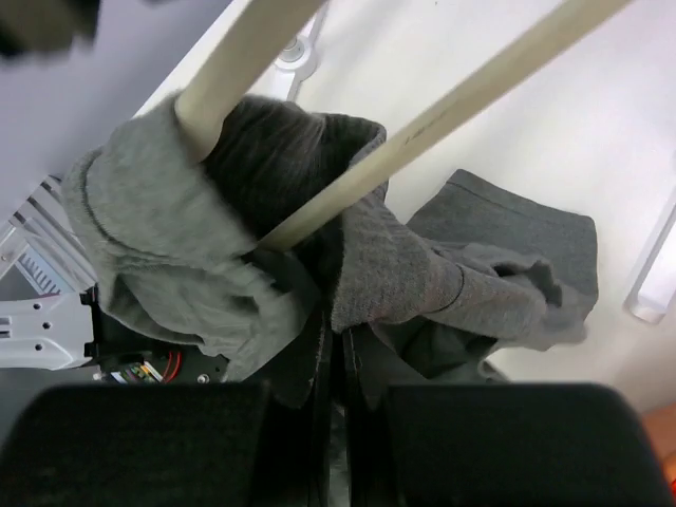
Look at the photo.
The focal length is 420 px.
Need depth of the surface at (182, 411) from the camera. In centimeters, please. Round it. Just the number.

3

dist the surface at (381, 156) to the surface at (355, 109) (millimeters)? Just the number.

446

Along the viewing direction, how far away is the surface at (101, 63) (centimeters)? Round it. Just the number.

56

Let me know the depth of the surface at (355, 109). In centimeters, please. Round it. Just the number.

54

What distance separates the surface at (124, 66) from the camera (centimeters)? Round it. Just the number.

59

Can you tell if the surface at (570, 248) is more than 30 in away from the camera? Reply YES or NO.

NO

